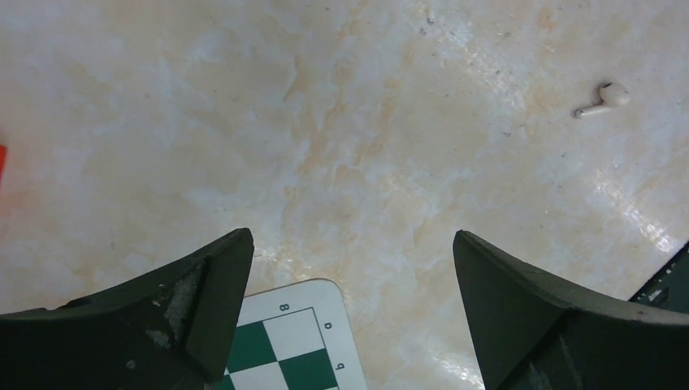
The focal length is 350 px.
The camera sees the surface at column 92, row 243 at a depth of 9 inches.
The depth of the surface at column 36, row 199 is 8 inches.
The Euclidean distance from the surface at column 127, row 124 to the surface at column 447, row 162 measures 8 inches.
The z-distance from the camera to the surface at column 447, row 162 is 9 inches.
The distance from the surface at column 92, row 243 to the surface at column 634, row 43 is 15 inches.
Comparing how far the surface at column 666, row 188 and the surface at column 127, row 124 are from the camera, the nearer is the surface at column 127, row 124.
